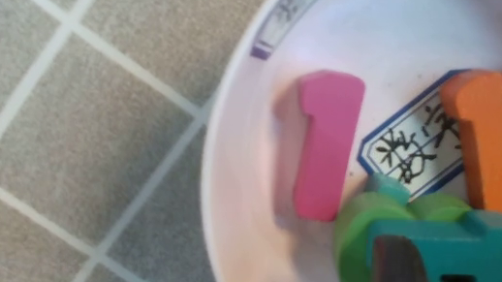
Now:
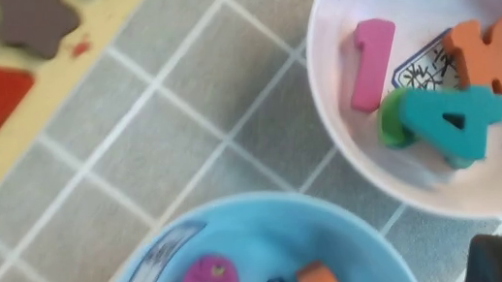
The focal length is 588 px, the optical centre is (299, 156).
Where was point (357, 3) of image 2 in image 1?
[301, 41]
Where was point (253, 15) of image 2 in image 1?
[126, 54]
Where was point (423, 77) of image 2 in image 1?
[406, 149]
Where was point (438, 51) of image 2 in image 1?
[432, 109]
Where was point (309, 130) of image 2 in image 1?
hidden
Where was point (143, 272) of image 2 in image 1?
out of view
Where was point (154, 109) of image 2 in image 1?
out of view
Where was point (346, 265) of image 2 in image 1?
out of view
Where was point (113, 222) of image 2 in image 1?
out of view
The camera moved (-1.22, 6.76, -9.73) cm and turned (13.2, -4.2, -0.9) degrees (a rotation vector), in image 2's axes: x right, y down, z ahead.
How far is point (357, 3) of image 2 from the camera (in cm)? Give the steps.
Same point in image 1: (301, 41)
Lens distortion: small
Corrected for the turn = (301, 41) rotated by (-13.2, 4.2, 0.9) degrees = (345, 178)
Parallax in y = 178 - 3 = 175 px
Pixels from centre = 178 - 156 = 22 px
Depth = (focal length · move down - pixels from centre · move ahead) / parallax = (588 · 6.76 - 22 · (-9.73)) / 175 = (3974.88 - (-214.06)) / 175 = 4188.94 / 175 = 23.9 cm
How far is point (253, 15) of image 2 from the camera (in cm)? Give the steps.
Same point in image 1: (126, 54)
Lens distortion: small
Corrected for the turn = (126, 54) rotated by (-13.2, 4.2, 0.9) degrees = (175, 189)
Parallax in y = 189 - 15 = 174 px
Pixels from centre = 189 - 156 = 33 px
Depth = (focal length · move down - pixels from centre · move ahead) / parallax = (588 · 6.76 - 33 · (-9.73)) / 174 = (3974.88 - (-321.09)) / 174 = 4295.97 / 174 = 24.7 cm
